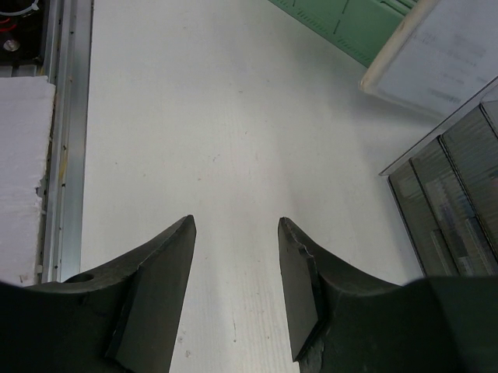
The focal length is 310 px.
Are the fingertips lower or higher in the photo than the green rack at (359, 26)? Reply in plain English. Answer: The fingertips are lower in the photo.
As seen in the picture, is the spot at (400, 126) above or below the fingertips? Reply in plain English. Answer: The spot at (400, 126) appears above the fingertips in the picture.
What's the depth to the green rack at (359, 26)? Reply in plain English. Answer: Estimated at 43.0 cm.
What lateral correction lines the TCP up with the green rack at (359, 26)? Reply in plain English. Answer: From here, 16.0 cm right.
